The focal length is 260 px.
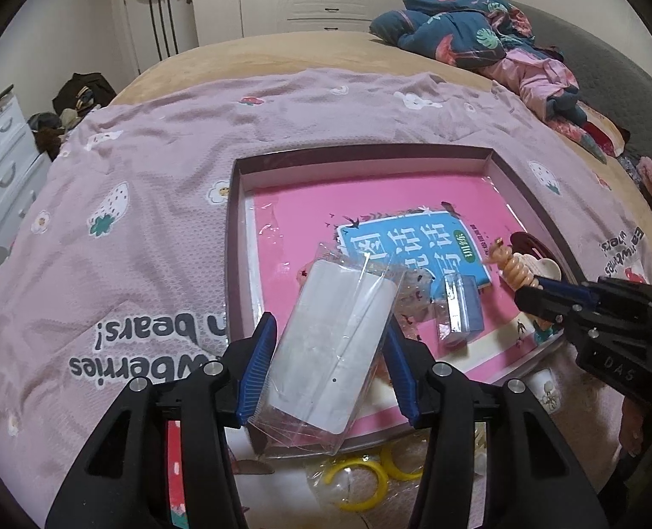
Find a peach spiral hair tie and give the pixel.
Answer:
(514, 272)

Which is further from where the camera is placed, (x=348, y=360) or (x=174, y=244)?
(x=174, y=244)

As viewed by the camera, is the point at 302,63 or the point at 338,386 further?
the point at 302,63

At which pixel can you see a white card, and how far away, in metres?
(336, 347), 0.098 metres

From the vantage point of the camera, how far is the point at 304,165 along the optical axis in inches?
9.15

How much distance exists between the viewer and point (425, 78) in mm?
401

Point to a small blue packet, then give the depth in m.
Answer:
(461, 311), 0.150 m

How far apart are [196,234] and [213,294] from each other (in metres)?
0.060

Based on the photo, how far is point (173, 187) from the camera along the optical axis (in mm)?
224

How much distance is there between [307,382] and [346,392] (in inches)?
0.61

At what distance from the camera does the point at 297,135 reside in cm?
28.0

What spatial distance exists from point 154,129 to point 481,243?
1.522ft

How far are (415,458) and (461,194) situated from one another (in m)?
0.256

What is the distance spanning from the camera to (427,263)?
201 mm

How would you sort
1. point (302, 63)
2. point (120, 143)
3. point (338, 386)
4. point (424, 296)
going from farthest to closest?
point (302, 63) > point (120, 143) > point (424, 296) > point (338, 386)

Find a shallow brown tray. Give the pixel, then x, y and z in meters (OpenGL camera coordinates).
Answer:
(235,223), at (-0.068, 0.030, -0.187)

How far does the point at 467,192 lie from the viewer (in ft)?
0.843

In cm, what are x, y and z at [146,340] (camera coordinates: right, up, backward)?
(-12.9, -5.6, -15.1)

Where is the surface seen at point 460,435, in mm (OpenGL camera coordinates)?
(33, -43, -48)

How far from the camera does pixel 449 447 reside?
0.150ft

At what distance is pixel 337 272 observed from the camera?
115 millimetres
